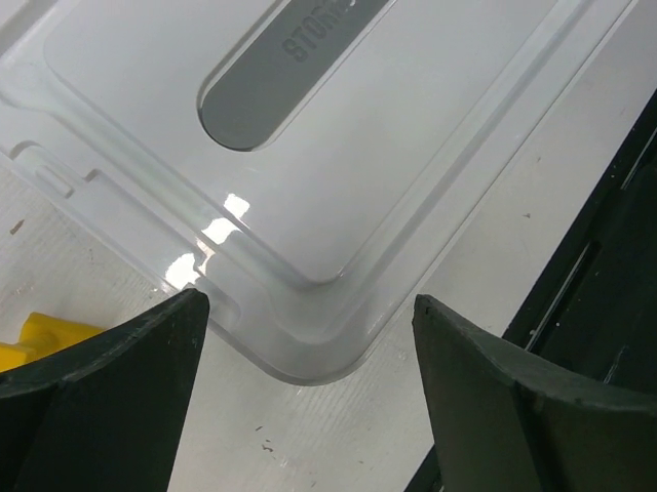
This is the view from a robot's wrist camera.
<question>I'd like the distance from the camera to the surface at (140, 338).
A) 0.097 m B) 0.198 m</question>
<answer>A</answer>
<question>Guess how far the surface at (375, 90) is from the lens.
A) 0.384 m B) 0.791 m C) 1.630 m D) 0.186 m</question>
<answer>D</answer>
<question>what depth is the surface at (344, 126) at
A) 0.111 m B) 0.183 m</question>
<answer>B</answer>
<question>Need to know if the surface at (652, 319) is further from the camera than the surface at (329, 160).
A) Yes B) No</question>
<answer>A</answer>
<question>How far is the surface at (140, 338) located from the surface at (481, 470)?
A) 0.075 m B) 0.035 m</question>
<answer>A</answer>
